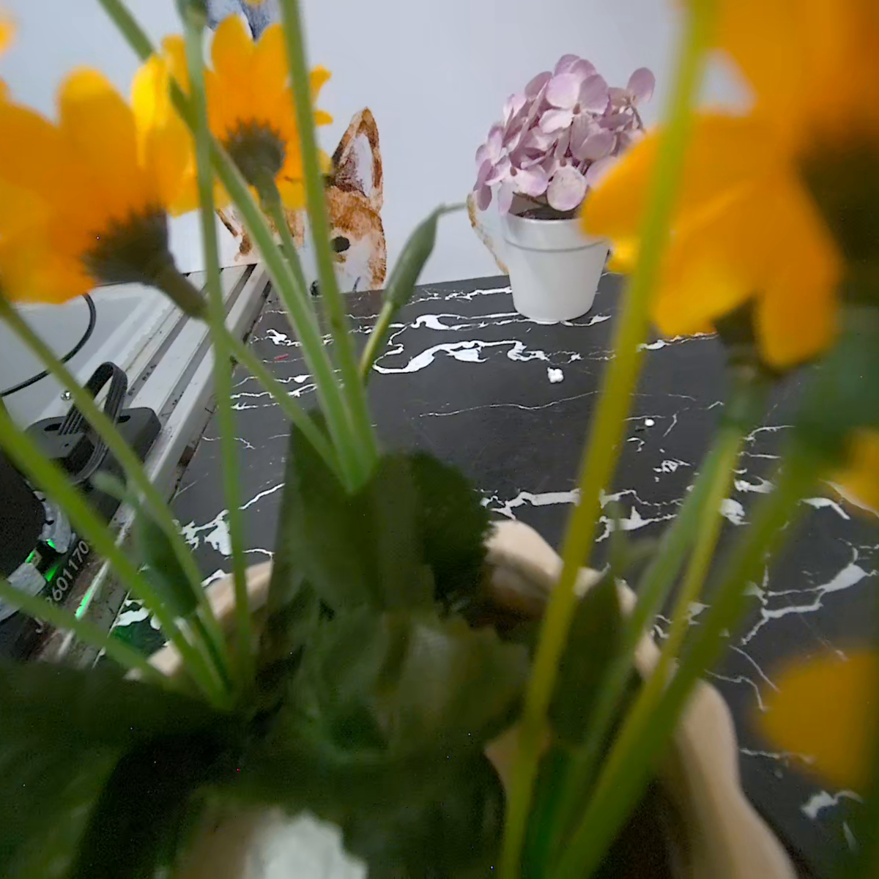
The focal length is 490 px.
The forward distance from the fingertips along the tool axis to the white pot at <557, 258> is 23.0 centimeters.
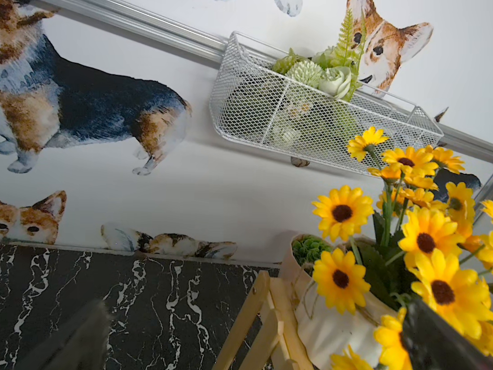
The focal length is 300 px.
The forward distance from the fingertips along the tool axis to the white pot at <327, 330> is 8.3 centimeters.
